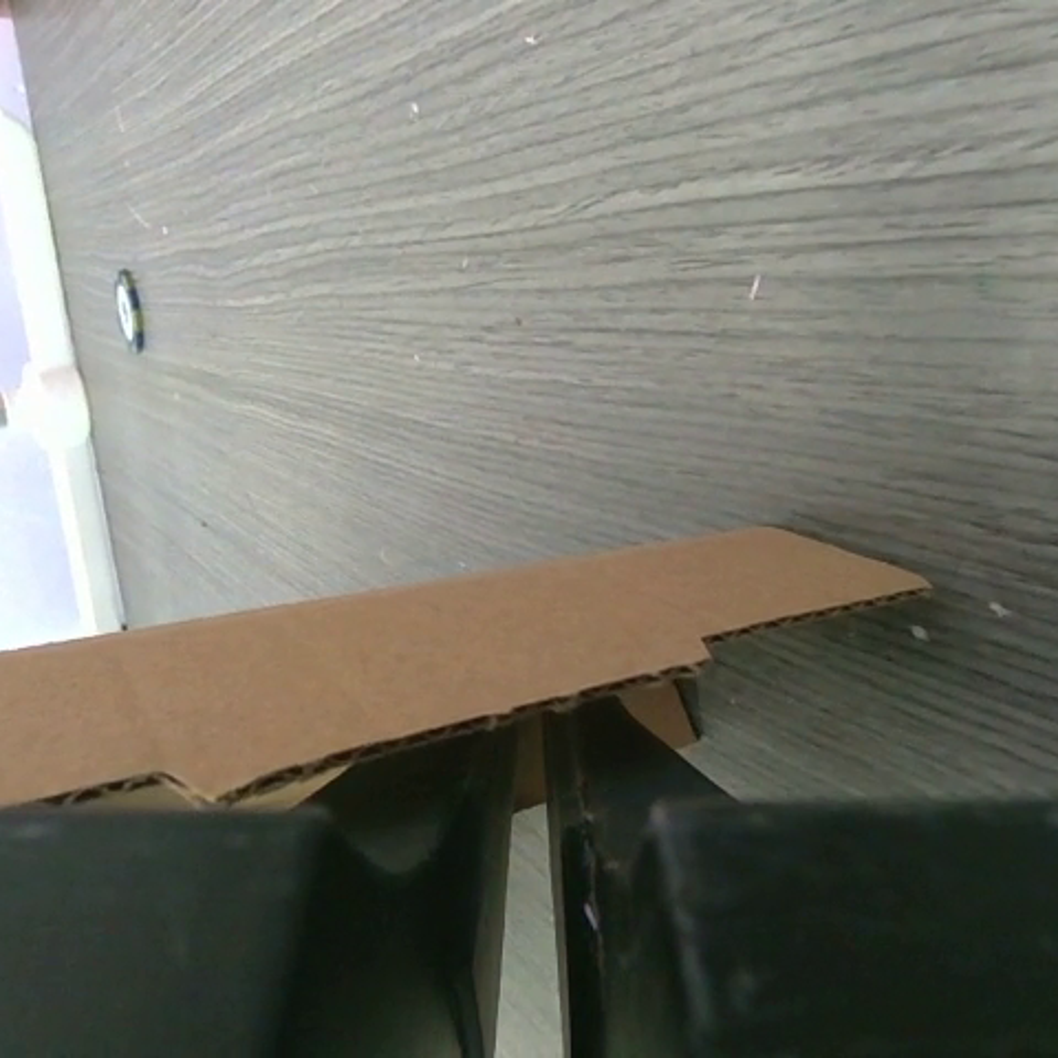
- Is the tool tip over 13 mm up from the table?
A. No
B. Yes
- B
